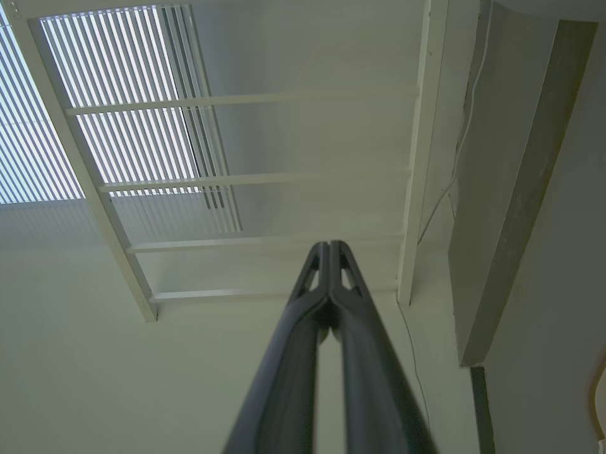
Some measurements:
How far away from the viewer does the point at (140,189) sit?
83.0 cm
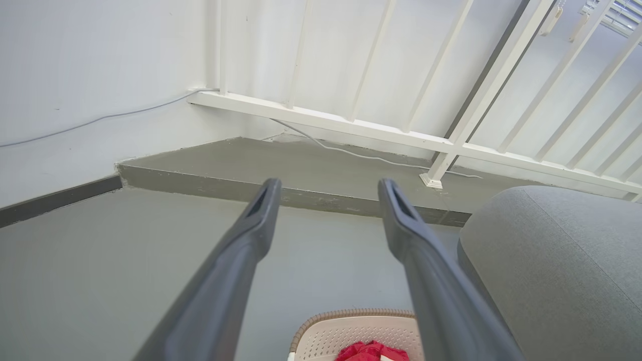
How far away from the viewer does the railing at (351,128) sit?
75.6 cm
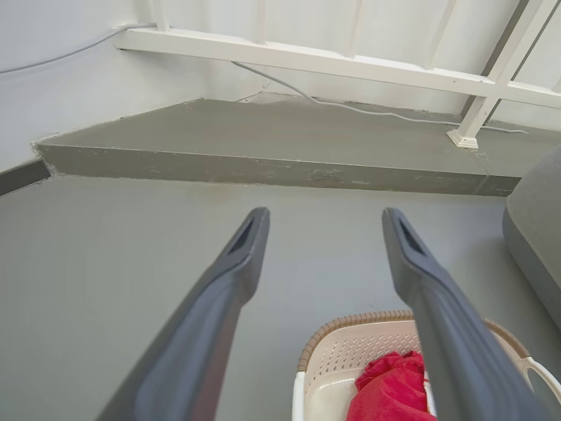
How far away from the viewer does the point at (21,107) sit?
51.8 cm
